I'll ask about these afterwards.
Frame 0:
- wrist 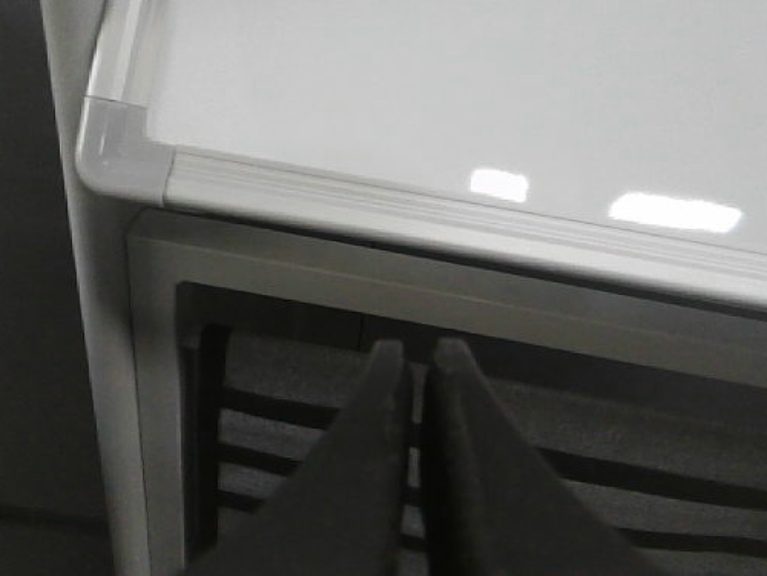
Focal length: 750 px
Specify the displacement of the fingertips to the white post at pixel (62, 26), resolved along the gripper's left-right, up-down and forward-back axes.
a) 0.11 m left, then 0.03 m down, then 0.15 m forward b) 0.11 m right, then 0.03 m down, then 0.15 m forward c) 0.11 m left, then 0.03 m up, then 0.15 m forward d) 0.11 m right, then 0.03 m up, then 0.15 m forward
c
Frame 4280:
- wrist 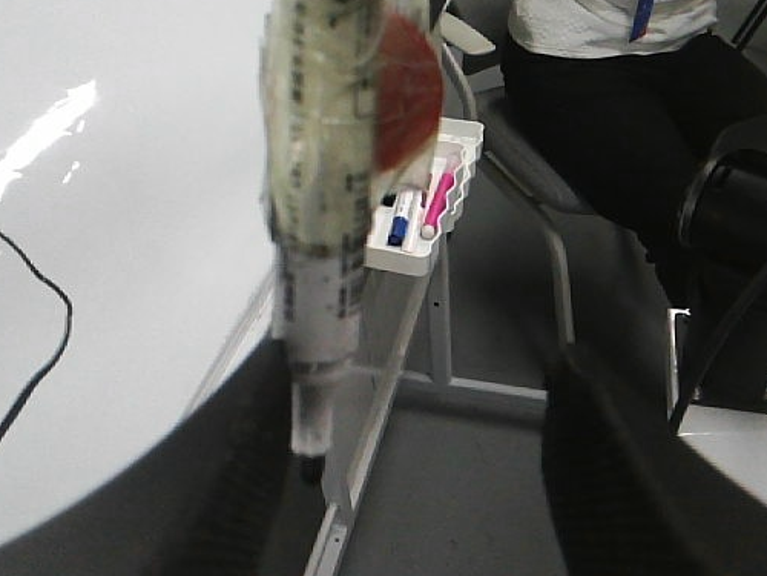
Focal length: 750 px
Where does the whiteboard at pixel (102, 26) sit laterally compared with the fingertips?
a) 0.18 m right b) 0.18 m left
b
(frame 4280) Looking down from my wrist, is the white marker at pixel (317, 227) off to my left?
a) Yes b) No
a
